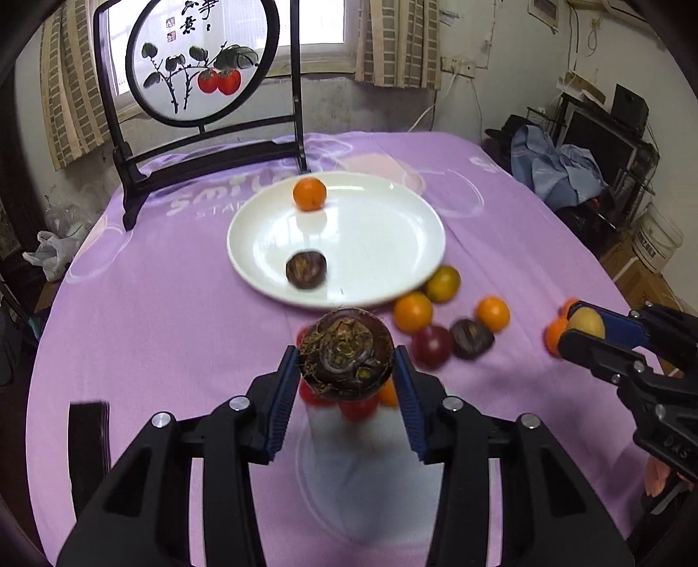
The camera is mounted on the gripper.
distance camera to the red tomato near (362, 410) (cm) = 18
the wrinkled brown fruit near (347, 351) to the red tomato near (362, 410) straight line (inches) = 4
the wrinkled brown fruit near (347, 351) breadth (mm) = 39
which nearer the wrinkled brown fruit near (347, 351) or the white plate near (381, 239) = wrinkled brown fruit
